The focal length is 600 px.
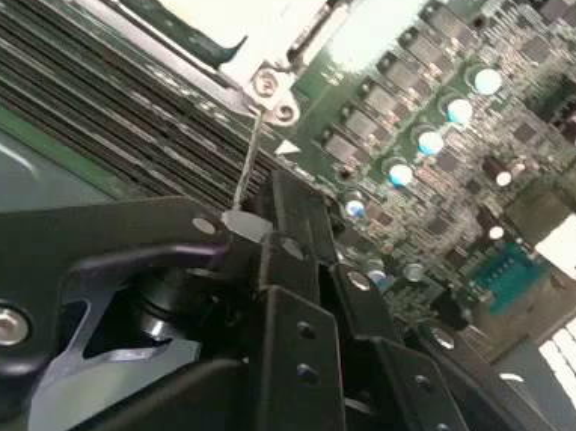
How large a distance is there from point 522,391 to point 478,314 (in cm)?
4.4

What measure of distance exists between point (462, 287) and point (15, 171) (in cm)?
18.0

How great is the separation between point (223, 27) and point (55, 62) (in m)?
0.058

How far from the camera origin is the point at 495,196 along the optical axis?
232 mm

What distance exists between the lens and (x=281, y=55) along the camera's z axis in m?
0.196

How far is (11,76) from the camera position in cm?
19.4

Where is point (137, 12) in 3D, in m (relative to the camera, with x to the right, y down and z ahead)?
(-0.047, -0.064, 0.187)

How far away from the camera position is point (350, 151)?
0.210 m

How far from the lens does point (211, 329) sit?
0.112 meters

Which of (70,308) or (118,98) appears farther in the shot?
(118,98)

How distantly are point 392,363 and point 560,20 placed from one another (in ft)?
0.511

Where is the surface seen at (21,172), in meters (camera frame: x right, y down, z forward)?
(-0.095, -0.015, 0.206)

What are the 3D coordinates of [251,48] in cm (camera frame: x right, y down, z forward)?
(-1.2, -5.3, 19.2)

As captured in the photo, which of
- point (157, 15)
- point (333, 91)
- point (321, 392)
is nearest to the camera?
point (321, 392)

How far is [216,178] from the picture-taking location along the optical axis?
0.218 metres

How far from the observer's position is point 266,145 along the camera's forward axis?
8.49 inches

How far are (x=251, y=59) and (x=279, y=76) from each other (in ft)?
0.038

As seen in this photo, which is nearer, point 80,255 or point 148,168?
point 80,255

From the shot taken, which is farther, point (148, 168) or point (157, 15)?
point (148, 168)

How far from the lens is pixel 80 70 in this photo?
0.641 feet

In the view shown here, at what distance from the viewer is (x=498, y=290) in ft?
0.797

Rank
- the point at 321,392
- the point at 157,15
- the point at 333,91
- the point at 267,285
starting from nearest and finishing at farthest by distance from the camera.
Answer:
the point at 321,392 < the point at 267,285 < the point at 157,15 < the point at 333,91

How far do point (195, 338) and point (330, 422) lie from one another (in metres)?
0.043
